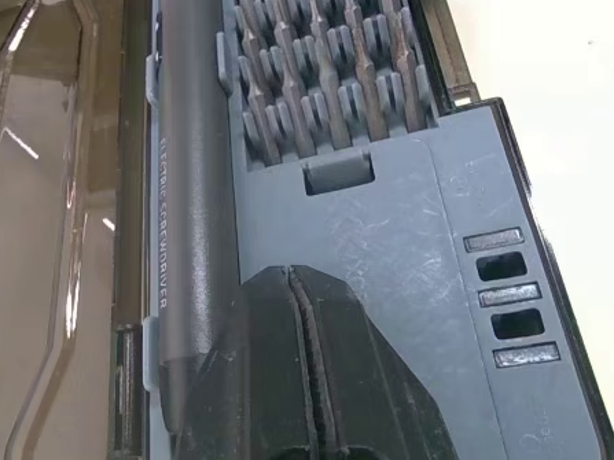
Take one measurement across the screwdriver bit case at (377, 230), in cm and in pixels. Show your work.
Real size: about 5.6 cm
Edge pixels: (240, 276), (527, 182)
Size in pixels = sqrt((527 - 240)^2 + (276 - 182)^2) = 302 px
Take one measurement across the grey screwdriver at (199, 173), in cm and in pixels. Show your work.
Real size: about 1.5 cm
Edge pixels: (160, 173), (231, 173)
Size in pixels = 231 - 160 = 71 px
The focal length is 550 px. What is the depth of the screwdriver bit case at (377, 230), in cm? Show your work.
Depth = focal length * real size / size in pixels = 550 * 5.6 / 302 = 10.2 cm
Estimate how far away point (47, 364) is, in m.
0.14
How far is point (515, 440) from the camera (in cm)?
8.4
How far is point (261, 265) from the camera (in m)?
0.11
